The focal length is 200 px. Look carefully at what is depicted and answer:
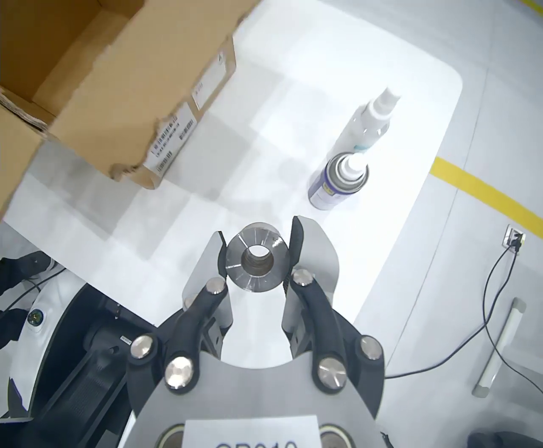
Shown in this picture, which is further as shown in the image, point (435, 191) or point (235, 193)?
point (435, 191)

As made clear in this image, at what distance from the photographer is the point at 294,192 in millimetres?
302

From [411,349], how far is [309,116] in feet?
3.268

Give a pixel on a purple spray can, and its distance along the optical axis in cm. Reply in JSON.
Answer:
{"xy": [337, 182], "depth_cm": 20.5}

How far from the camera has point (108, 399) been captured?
1.875ft

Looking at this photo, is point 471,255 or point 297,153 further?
point 471,255

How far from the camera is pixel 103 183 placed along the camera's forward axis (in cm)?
30.4

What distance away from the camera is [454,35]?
1041 mm

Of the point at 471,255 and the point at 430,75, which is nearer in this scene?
the point at 430,75

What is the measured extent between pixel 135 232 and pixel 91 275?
0.302 feet

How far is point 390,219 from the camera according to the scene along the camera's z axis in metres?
0.306

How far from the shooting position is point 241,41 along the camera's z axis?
320mm

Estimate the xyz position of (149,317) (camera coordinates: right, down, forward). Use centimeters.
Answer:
(-17.4, 13.6, 29.0)

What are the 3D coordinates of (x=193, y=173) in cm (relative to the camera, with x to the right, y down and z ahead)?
(-11.5, -7.2, 30.3)

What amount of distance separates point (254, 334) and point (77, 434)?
26.06 inches

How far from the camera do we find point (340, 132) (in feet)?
1.009

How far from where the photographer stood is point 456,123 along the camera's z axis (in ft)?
3.225

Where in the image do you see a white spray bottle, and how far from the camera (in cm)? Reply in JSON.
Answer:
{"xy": [369, 123], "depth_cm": 19.7}

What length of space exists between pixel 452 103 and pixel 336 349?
1.486 feet
